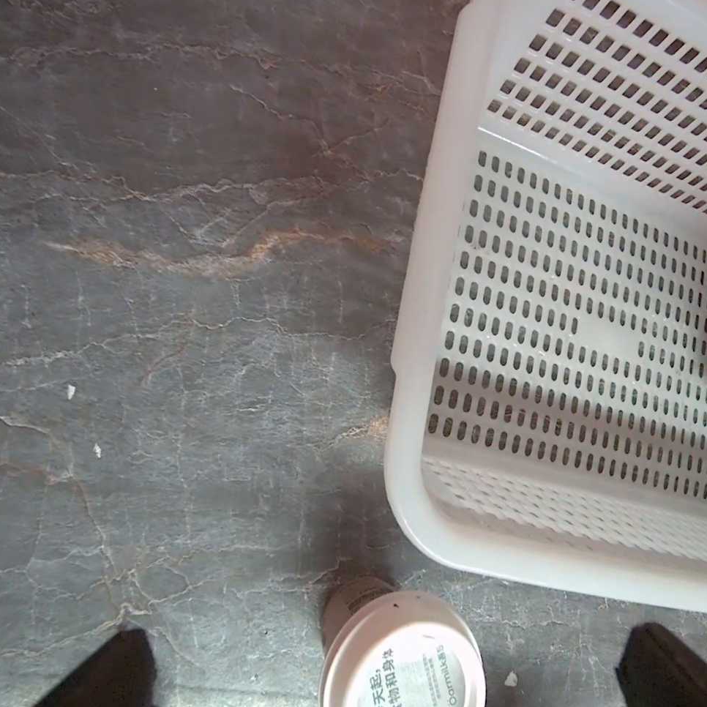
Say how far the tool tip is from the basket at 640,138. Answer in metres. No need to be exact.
0.32 m
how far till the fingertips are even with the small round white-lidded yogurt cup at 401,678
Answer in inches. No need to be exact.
3 in
